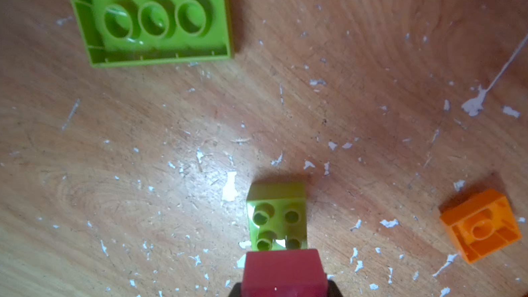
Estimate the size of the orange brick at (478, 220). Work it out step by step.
True size ~ 3.4 cm
Opposite edges: (468, 199), (494, 251)
Size in pixels = sqrt((494 - 468)**2 + (251 - 199)**2) = 58 px
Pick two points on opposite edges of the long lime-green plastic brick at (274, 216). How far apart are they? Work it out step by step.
True size ~ 3.0 cm
Opposite edges: (249, 217), (306, 215)
Size in pixels = sqrt((306 - 249)**2 + (217 - 215)**2) = 57 px
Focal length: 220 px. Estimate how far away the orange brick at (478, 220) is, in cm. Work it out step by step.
Distance = focal length * true size / size in pixels = 220 * 3.4 / 58 = 12.9 cm
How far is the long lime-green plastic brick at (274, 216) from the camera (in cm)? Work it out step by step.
Distance = focal length * true size / size in pixels = 220 * 3.0 / 57 = 11.6 cm
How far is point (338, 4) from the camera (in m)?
0.10
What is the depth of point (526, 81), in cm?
11.5
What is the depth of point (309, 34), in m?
0.11
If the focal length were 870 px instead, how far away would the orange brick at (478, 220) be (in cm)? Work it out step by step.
Distance = focal length * true size / size in pixels = 870 * 3.4 / 58 = 51.0 cm
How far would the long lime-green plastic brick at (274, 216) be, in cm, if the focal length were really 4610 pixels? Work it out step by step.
Distance = focal length * true size / size in pixels = 4610 * 3.0 / 57 = 242.6 cm
